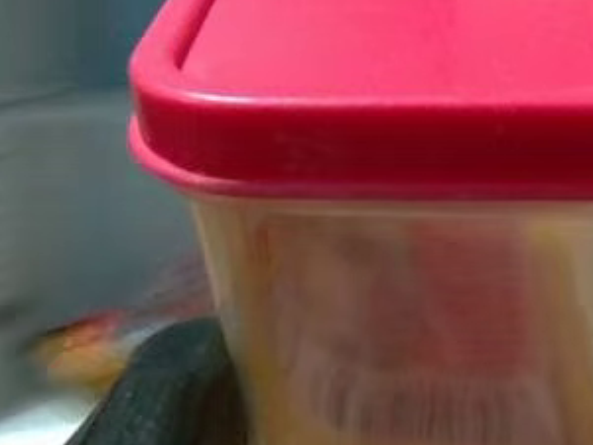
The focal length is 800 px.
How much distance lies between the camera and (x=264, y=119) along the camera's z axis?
63 mm

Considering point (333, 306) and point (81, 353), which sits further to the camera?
point (81, 353)

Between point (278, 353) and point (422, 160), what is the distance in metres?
0.030

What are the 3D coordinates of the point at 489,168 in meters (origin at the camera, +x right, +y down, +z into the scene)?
(0.015, -0.004, 0.062)

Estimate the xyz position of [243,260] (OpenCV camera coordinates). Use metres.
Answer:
(-0.005, 0.004, 0.076)

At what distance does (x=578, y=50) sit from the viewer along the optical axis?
0.069 meters

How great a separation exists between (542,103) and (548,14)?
23mm

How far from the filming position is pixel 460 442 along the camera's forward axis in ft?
0.295

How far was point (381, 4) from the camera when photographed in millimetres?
83

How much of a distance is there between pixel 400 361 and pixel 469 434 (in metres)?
0.014

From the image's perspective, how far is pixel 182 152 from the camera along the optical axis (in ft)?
0.219

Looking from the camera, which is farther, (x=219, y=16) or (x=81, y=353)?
(x=81, y=353)

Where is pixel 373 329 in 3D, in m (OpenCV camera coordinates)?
(0.008, 0.011, 0.080)

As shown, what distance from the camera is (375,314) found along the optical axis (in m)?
0.078

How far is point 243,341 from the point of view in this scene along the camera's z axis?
0.274 feet

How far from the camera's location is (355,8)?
0.272 feet

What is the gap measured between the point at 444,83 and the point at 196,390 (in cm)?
3.8

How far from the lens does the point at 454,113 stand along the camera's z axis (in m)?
0.061

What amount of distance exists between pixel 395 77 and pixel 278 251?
0.019 metres

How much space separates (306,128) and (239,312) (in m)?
0.025
